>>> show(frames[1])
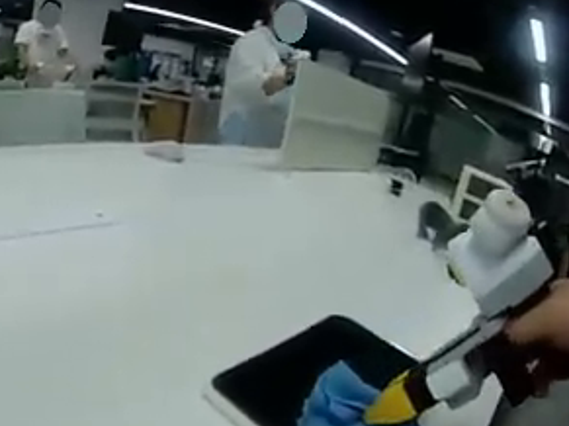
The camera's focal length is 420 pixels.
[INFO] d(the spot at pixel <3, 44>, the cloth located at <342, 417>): 6.53 meters
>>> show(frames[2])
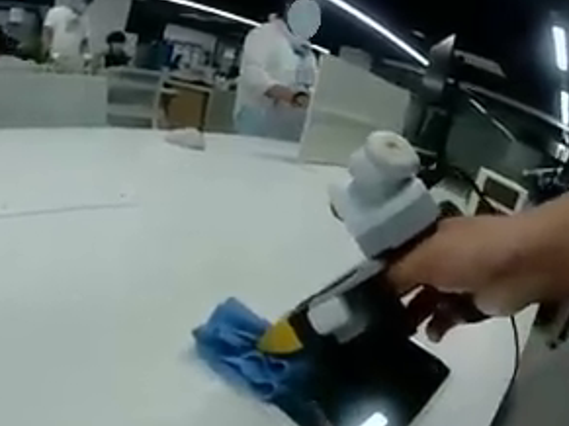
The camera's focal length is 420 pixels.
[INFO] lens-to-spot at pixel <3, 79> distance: 0.98 meters
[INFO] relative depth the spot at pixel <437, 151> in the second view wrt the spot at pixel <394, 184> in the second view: 2.20 meters
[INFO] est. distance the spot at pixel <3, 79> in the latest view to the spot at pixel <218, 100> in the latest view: 4.15 meters
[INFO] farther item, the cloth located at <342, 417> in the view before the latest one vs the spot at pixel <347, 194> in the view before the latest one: The spot at pixel <347, 194> in the view before the latest one
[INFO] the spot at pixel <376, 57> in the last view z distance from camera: 6.35 meters
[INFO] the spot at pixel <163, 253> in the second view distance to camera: 0.53 meters
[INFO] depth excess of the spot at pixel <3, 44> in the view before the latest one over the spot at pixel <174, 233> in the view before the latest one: 4.04 meters
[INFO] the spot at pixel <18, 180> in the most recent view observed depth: 0.66 meters
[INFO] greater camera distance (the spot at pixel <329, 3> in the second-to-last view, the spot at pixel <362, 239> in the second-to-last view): The spot at pixel <329, 3> in the second-to-last view
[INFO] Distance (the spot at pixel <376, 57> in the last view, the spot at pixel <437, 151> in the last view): 4.46 meters
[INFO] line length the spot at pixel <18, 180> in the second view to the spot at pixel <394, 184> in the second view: 0.68 meters
